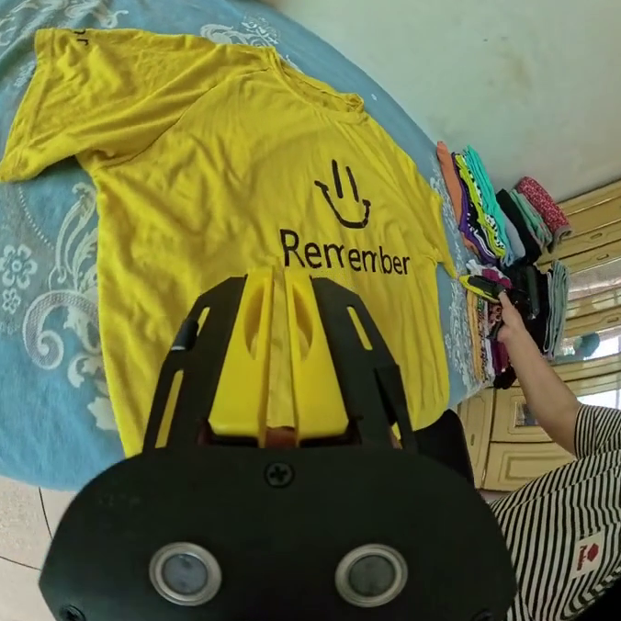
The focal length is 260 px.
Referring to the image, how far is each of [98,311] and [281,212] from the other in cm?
28.4

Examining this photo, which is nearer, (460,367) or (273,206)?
(273,206)

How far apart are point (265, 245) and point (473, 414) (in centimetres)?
226.5

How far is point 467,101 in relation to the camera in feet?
2.651

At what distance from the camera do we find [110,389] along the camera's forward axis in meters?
0.197

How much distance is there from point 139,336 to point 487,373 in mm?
1081

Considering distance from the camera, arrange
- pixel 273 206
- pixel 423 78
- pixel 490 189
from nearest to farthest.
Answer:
pixel 273 206 < pixel 423 78 < pixel 490 189

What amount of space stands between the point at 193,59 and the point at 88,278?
1.371 feet

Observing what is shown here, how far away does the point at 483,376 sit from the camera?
870mm

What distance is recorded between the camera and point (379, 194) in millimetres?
577

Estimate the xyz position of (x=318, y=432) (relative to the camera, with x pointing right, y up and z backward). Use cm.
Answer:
(0.3, -3.3, -6.7)

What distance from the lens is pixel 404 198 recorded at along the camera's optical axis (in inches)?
25.93

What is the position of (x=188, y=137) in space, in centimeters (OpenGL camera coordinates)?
(-16.1, 23.2, -27.3)

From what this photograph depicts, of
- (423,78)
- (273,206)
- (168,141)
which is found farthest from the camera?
(423,78)

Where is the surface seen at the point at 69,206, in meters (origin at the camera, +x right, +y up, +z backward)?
(-0.261, 0.107, -0.186)

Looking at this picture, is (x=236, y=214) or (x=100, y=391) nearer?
(x=100, y=391)

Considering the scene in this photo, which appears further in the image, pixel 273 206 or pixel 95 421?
pixel 273 206

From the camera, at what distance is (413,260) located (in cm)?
63.2

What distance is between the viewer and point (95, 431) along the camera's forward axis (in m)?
0.183

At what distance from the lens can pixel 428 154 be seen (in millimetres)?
951

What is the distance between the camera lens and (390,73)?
2.383 feet

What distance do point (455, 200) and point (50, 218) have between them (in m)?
1.327

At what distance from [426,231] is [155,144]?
0.727 meters
